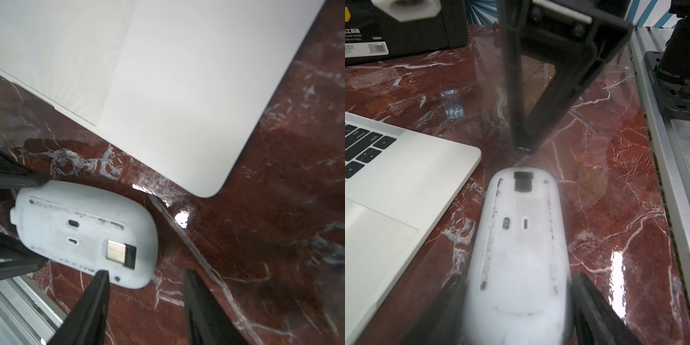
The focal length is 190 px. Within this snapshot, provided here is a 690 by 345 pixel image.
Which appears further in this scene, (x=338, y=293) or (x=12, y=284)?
(x=12, y=284)

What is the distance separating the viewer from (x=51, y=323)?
0.17 meters

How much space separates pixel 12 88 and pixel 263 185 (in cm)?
21.2

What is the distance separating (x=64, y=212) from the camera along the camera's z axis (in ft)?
0.38

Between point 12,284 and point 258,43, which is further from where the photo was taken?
point 12,284

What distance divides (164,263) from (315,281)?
79 mm

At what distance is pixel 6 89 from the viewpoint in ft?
0.52

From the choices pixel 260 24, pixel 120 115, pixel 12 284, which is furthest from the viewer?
pixel 12 284

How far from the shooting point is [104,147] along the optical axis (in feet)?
0.44

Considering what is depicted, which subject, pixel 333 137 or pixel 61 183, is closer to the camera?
pixel 333 137

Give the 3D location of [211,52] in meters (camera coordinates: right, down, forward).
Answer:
(0.018, -0.055, 0.099)

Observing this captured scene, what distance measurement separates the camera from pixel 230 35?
0.10 meters

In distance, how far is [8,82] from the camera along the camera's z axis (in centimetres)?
15.7

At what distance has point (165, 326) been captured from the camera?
0.449 feet

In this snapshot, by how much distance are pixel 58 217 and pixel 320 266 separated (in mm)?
147

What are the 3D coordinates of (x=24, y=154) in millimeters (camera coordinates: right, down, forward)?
(-137, -15, 161)

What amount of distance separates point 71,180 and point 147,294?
0.10 meters

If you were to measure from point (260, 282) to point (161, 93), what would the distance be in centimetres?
11.2

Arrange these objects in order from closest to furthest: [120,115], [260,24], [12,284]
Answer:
[260,24] → [120,115] → [12,284]

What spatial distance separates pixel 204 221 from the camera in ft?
0.39

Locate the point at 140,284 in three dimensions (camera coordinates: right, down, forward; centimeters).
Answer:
(-2.0, 6.3, 11.7)

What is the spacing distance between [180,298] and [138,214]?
62 mm

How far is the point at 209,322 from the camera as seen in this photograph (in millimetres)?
66
